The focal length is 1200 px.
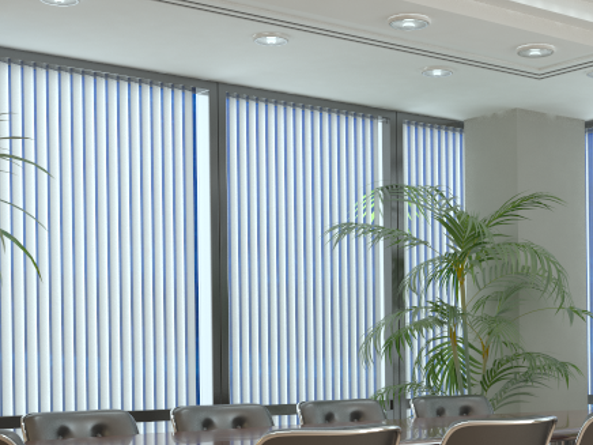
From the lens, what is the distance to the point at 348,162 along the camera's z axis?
367 inches

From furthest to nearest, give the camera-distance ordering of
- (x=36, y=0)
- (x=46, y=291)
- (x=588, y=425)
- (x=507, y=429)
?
(x=46, y=291), (x=36, y=0), (x=588, y=425), (x=507, y=429)

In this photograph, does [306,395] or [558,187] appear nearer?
[306,395]

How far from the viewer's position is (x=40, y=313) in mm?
7778

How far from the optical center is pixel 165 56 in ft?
26.0

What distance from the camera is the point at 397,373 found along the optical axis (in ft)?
30.5

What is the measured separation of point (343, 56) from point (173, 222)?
5.50ft

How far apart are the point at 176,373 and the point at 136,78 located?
6.55ft

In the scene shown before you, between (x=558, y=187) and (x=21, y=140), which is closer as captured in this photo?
(x=21, y=140)

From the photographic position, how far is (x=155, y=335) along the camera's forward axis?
829 cm

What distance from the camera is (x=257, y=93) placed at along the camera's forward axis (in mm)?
8785

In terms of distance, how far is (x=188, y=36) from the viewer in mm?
7424

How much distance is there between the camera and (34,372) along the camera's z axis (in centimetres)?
773

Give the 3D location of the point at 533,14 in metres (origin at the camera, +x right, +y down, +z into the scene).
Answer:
(1.27, -1.11, 6.50)

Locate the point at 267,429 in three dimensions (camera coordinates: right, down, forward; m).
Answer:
(-0.15, 1.06, 6.14)

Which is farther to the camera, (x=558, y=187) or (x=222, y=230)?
(x=558, y=187)

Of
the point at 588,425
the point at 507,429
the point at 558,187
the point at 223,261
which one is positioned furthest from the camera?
the point at 558,187

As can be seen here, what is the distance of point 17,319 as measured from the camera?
303 inches

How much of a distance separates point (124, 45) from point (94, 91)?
2.18 feet

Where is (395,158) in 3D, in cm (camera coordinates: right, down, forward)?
(77, -50, 947)

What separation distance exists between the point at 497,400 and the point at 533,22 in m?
3.15

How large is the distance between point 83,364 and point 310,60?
8.08 ft

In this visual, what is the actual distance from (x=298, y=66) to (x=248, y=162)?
1.02 metres
